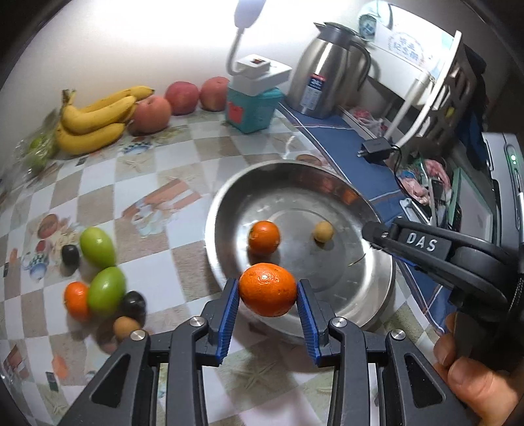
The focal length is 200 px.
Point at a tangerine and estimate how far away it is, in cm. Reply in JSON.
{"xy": [266, 287], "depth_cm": 10.6}
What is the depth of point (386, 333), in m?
0.204
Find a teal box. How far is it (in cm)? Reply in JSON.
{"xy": [250, 114], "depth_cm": 30.6}
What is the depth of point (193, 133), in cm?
30.9
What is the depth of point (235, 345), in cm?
17.0
